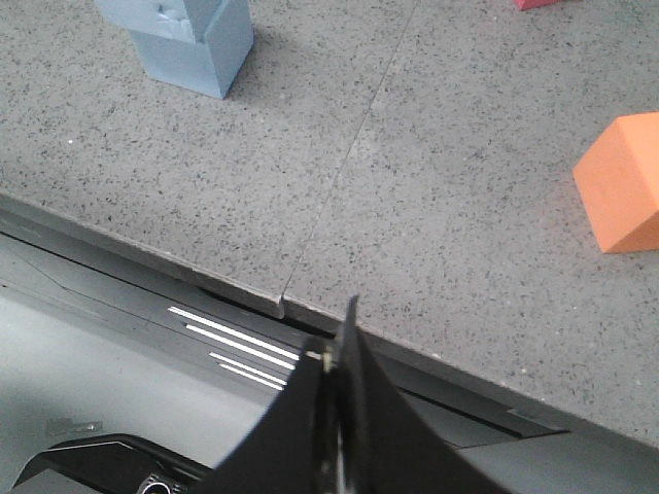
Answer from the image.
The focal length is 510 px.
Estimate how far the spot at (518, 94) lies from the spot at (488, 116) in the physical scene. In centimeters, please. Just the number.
3.3
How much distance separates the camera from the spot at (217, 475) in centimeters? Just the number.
6.5
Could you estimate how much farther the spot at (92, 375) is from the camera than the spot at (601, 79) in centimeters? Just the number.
75.6
